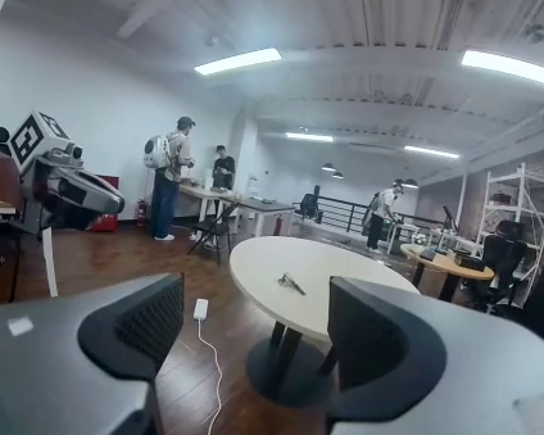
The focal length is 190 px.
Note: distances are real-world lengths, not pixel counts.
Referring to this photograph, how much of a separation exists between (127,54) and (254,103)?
7.617 feet

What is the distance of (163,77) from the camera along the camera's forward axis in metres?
1.894

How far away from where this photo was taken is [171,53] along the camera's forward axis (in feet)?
5.886

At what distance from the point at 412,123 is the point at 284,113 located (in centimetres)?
206.8

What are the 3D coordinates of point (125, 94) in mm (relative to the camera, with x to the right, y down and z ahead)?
(-1726, -1405, 1608)

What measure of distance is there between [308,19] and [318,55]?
44.8cm

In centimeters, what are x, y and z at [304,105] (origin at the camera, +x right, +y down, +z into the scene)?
(58.0, -186.7, 290.4)

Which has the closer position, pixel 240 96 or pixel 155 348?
pixel 155 348

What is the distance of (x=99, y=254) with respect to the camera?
1352 mm

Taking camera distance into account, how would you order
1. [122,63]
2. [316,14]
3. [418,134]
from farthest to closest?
[418,134]
[122,63]
[316,14]

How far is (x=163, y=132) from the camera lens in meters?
2.199

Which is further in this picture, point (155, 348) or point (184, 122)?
point (184, 122)

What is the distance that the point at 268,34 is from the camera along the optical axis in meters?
1.419

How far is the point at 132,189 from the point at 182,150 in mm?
971

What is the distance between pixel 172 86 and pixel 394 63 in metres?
2.641

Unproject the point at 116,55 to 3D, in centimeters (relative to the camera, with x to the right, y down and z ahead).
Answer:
(-177.5, -179.4, 132.0)

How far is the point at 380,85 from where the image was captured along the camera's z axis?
6.449 ft

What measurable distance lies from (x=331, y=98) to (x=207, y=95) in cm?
199.3

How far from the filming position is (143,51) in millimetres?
1531

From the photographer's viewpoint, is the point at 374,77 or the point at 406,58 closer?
the point at 406,58

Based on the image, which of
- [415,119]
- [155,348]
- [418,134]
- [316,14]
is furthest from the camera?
[418,134]

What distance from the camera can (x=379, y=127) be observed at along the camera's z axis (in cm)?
325.9

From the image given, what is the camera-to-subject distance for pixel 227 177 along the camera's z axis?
2926 millimetres
